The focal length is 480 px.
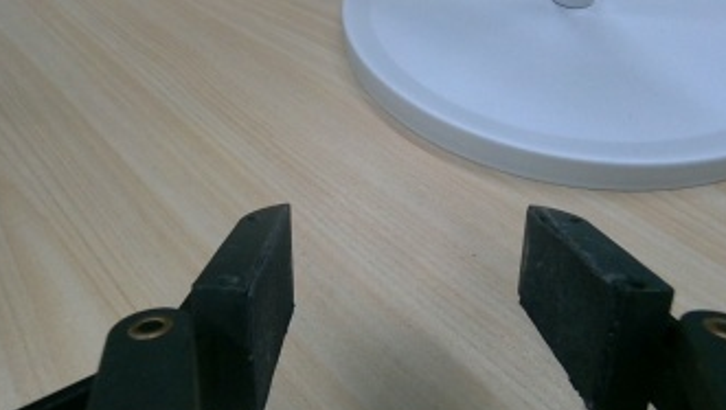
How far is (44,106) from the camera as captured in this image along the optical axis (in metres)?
0.207

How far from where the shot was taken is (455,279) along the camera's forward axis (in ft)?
0.469

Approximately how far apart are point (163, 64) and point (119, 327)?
186mm

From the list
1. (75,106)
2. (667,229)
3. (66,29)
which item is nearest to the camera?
(667,229)

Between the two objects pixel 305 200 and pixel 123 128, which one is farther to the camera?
pixel 123 128

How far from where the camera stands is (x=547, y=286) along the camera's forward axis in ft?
0.290

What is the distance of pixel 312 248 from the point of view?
6.01 inches

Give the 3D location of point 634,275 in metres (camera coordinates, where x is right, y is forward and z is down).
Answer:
(0.041, 0.070, 0.010)

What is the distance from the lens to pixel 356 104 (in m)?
0.195

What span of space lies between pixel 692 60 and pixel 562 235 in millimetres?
149

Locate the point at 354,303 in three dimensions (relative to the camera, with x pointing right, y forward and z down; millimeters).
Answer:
(-2, 140, 29)

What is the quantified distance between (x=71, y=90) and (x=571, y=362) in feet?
0.740

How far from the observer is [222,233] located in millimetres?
159

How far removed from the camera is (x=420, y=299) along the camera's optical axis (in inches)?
5.50

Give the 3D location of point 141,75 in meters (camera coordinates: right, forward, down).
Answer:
(-0.100, 0.216, -0.059)

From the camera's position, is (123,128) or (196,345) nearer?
(196,345)

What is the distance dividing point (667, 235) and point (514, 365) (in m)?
0.068

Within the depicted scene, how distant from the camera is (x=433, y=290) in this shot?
141 mm

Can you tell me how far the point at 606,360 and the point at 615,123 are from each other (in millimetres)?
118

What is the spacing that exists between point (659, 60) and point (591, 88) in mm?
35

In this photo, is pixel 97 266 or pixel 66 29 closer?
pixel 97 266

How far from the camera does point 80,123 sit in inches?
7.80

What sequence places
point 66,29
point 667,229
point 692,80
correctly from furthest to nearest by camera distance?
point 66,29 → point 692,80 → point 667,229
